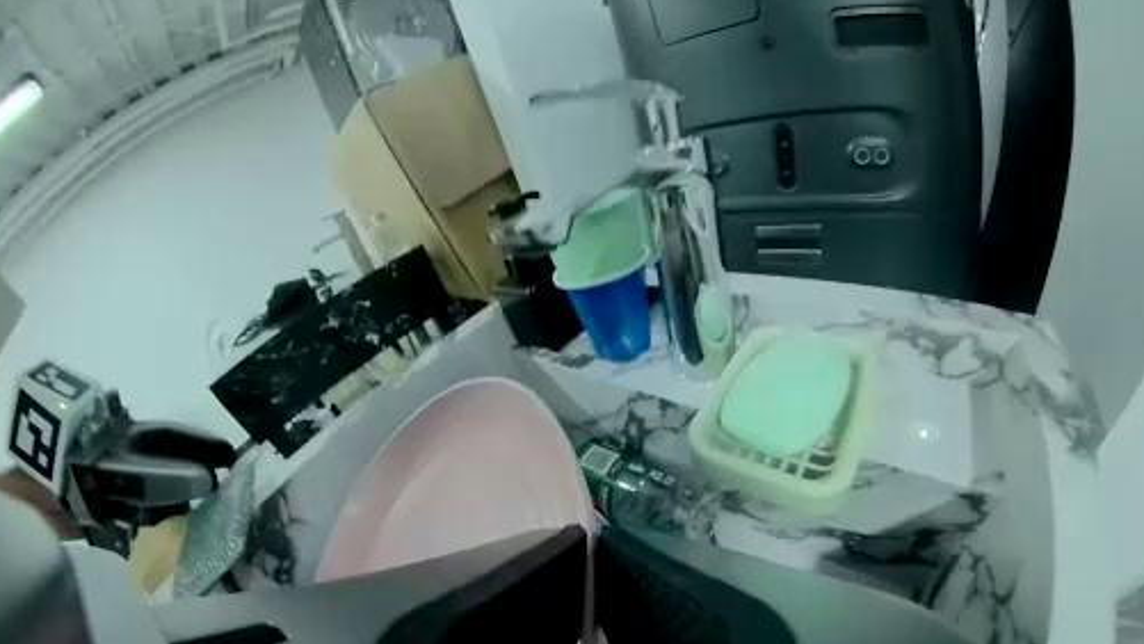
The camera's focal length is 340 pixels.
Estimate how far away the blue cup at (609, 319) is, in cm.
25.8
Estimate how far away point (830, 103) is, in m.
0.332
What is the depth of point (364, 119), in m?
0.495
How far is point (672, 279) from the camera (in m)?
0.205
